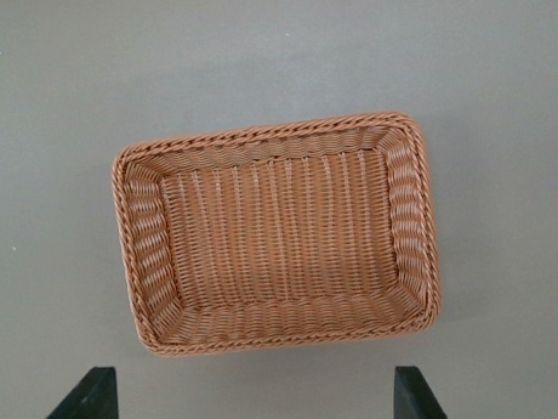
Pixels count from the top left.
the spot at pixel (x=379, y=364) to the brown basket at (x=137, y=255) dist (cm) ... 32.2
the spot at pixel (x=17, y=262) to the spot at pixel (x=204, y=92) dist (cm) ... 32.5
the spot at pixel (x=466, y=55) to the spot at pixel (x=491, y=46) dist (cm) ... 3.1
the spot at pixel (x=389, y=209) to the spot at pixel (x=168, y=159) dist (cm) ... 26.7
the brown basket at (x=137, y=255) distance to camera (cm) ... 53.5
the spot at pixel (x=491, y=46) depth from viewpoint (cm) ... 53.9
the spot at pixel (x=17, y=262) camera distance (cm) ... 60.6
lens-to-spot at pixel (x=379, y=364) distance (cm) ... 58.7
